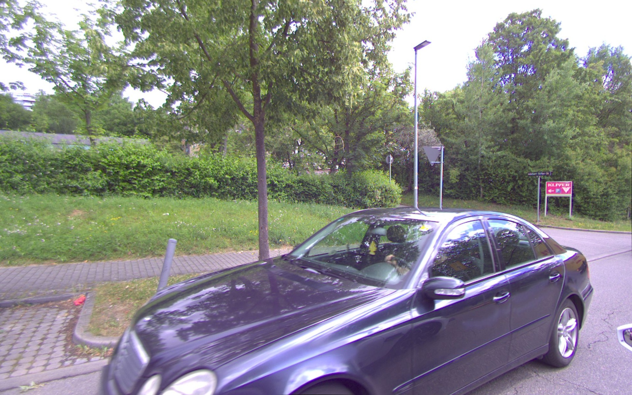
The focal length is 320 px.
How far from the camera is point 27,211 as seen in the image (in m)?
6.95

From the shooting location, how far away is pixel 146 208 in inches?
332

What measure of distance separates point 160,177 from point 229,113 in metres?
5.60

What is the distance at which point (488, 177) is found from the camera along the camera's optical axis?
21567 mm

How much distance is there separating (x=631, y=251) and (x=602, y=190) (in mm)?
11474

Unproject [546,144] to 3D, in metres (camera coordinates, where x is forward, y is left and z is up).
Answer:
(20.03, -14.12, 3.31)

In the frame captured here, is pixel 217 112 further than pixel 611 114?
No

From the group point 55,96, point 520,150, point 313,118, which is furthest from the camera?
point 520,150

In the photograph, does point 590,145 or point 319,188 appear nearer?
point 319,188

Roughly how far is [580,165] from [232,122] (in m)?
21.2

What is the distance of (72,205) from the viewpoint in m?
7.87

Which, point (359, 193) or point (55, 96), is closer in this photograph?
point (55, 96)

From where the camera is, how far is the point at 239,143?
2359cm

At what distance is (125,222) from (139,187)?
8.05 ft

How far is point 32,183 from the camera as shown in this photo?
8403 millimetres

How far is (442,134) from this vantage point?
24715 mm

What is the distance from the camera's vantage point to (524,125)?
1979 cm

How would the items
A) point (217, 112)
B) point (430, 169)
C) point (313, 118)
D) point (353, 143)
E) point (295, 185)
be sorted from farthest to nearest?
point (430, 169), point (353, 143), point (295, 185), point (217, 112), point (313, 118)

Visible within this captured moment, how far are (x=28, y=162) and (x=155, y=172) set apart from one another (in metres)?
2.93

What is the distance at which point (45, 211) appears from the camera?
286 inches

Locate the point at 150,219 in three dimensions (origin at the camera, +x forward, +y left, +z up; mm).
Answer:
(7818, 4059, -454)

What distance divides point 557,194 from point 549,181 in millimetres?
2095

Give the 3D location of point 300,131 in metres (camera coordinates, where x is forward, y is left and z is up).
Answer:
(14.70, 0.80, 2.99)
